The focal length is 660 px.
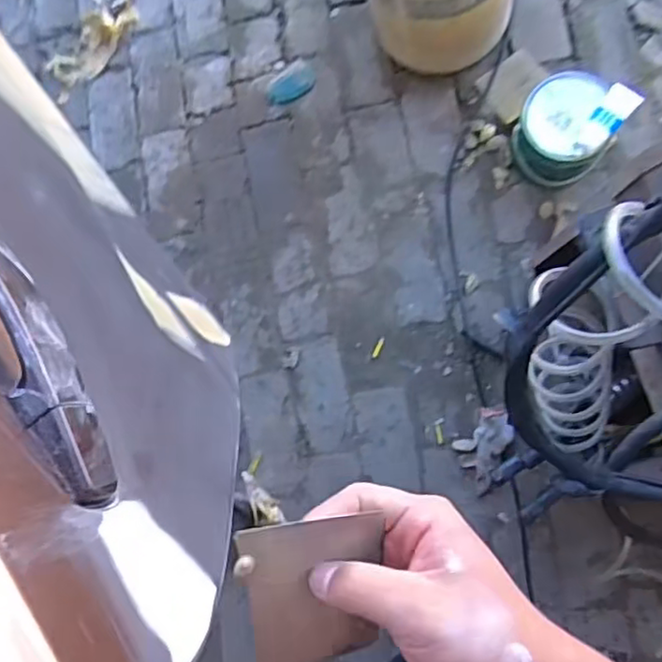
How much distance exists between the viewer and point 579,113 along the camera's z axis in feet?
3.600

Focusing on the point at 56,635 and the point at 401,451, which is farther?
the point at 401,451

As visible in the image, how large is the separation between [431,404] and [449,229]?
0.343 metres

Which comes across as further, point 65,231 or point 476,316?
point 476,316

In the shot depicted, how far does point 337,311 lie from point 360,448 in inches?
11.00

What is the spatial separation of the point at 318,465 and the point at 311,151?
2.094 feet

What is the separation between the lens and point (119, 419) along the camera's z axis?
40.8 centimetres

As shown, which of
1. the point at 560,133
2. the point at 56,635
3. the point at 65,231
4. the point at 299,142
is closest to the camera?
the point at 56,635

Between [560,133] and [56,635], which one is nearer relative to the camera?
[56,635]

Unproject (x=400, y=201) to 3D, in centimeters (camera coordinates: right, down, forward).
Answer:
(13.7, -25.5, 132.6)

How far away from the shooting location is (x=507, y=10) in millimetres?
1225

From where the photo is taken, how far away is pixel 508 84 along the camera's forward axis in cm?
126.7

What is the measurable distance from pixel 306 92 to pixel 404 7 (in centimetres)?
30.6

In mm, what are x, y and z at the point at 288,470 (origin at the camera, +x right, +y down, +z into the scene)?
(-86, 284, 1342)

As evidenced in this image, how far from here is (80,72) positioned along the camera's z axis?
4.793ft

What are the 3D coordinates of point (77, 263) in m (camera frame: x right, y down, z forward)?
(-0.198, -0.052, 0.520)

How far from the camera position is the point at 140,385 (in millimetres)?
474

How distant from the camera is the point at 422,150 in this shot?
1327 mm

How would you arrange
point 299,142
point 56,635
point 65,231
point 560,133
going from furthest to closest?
point 299,142
point 560,133
point 65,231
point 56,635

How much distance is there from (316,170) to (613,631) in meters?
1.045

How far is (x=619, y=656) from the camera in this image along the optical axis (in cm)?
120.3

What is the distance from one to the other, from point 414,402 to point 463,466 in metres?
0.155

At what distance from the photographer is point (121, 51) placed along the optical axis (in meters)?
1.442
